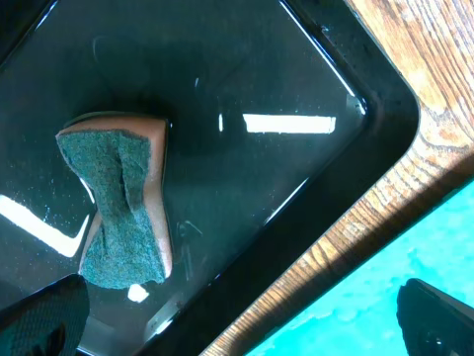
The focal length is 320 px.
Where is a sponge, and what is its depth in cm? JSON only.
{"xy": [112, 147], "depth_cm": 15.2}
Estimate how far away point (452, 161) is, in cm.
23.2
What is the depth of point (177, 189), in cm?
19.6
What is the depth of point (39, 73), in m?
0.16
